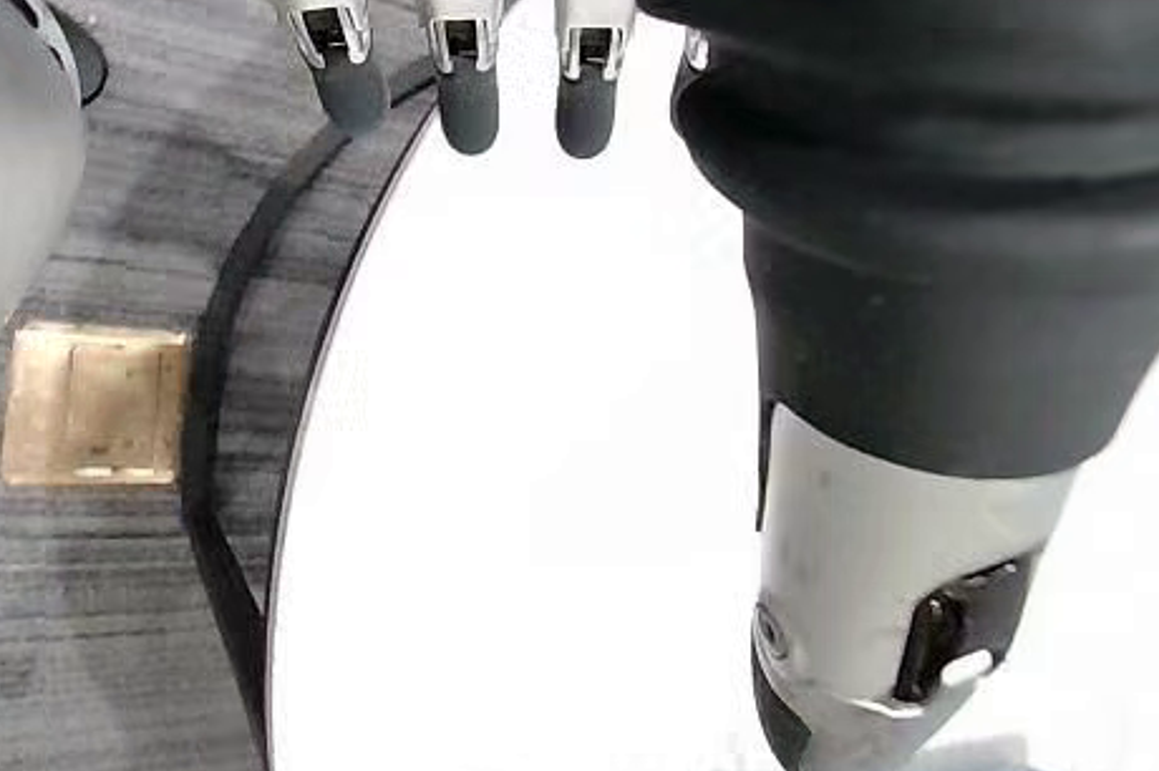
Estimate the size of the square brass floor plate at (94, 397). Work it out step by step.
True size ≈ 10.8 cm
Edge pixels: (88, 485), (99, 329)
Size in the image = sqrt((99 - 88)^2 + (485 - 329)^2) = 156 px
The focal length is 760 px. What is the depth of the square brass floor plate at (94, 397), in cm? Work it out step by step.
Distance from the camera = focal length * true size / size in the image = 760 * 10.8 / 156 = 52.6 cm
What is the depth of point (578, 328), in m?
0.29
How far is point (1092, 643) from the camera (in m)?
0.43
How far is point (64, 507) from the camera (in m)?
0.52
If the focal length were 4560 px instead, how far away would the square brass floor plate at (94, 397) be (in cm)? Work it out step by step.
Distance from the camera = focal length * true size / size in the image = 4560 * 10.8 / 156 = 315.7 cm
